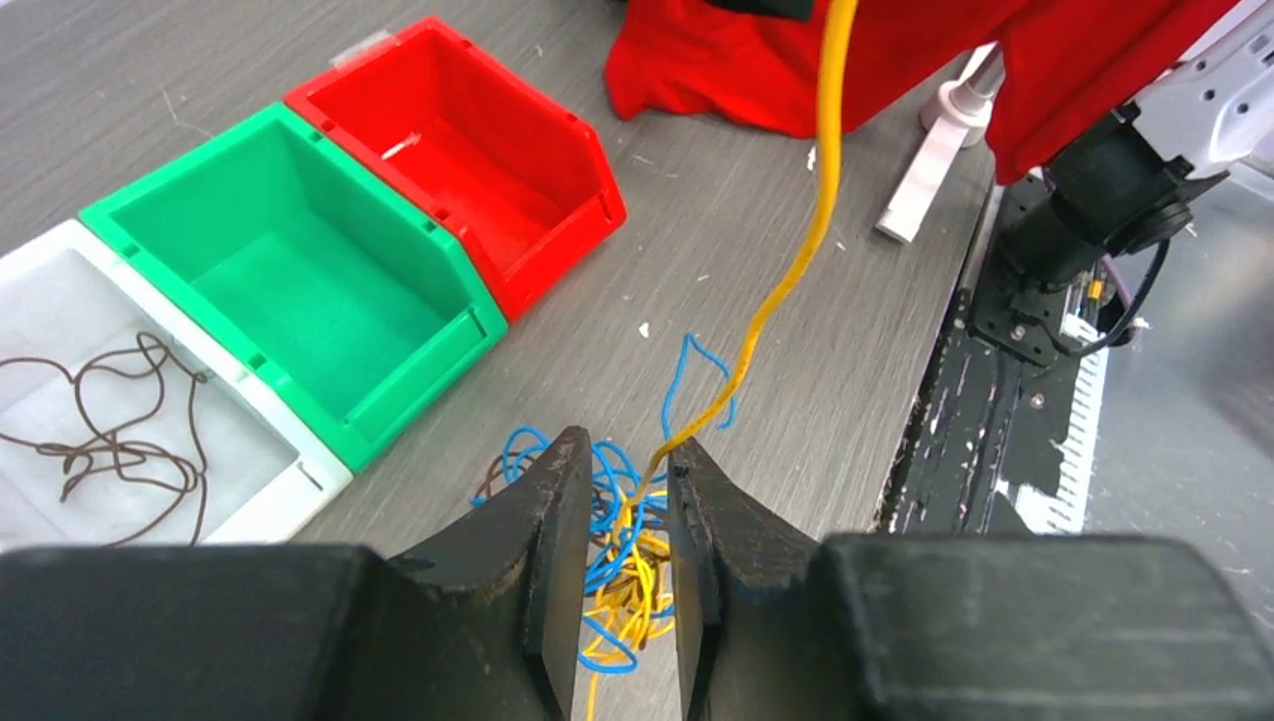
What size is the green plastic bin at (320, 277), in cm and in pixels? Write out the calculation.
Actual span ≈ 18.5 cm
Edge pixels: (188, 155), (443, 390)
Span in pixels = √((443 − 188)² + (390 − 155)²) = 347 px
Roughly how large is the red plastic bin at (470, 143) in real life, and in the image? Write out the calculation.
Actual span ≈ 18.4 cm
Edge pixels: (371, 50), (583, 256)
Span in pixels = √((583 − 371)² + (256 − 50)²) = 296 px
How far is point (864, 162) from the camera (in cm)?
56.3
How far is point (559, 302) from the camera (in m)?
0.442
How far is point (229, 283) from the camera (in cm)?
39.7
